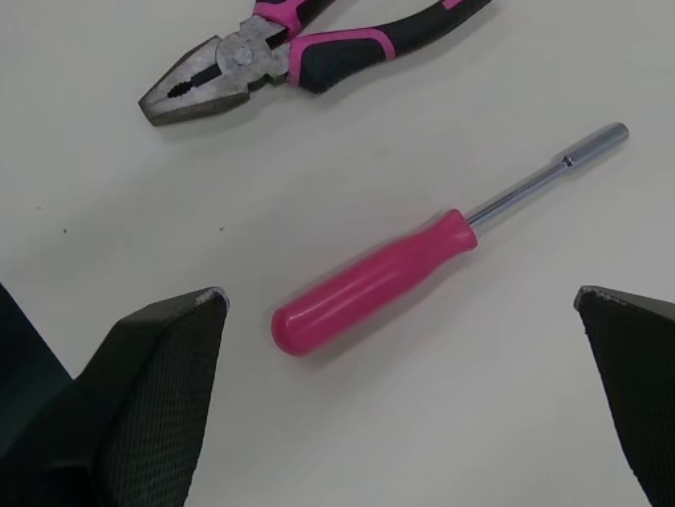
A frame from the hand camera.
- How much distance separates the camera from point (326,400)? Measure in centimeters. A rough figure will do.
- 20 cm
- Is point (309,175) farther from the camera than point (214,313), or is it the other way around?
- point (309,175)
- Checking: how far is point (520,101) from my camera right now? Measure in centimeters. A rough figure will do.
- 22 cm
